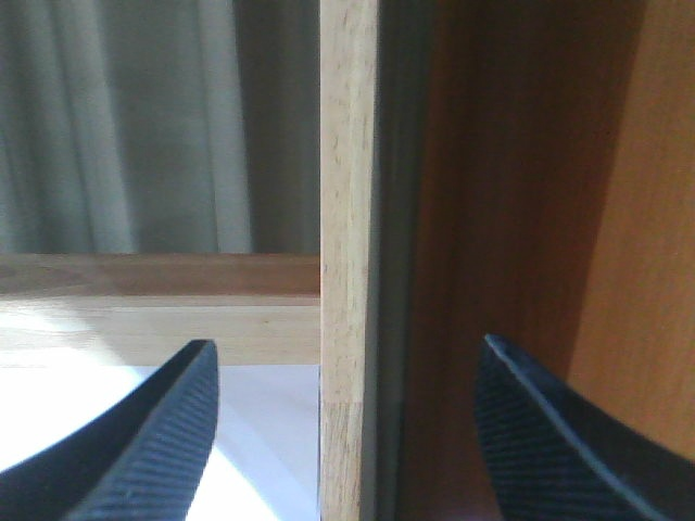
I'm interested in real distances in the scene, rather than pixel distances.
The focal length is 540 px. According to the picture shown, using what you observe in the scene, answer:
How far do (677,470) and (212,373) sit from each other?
0.283ft

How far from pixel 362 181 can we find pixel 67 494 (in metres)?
0.104

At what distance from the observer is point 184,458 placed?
9.8cm

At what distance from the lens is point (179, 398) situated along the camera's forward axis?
97 mm

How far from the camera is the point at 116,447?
77 millimetres

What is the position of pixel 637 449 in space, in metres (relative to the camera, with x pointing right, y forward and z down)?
(0.040, 0.075, 0.029)

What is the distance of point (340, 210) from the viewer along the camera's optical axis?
0.500 feet

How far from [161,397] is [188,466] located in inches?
0.71

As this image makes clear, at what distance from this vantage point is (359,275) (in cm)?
15.8

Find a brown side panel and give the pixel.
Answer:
(543,217)

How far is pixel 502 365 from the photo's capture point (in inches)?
4.18

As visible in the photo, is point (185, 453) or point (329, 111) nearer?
point (185, 453)

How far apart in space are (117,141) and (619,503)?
60.3cm

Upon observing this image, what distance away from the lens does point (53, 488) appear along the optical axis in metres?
0.066

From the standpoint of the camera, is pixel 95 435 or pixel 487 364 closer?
pixel 95 435

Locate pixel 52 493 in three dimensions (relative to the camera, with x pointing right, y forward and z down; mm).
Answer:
(-35, 65, 30)

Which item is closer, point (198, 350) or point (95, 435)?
point (95, 435)

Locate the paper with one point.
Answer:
(272, 423)

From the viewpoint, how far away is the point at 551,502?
82 mm
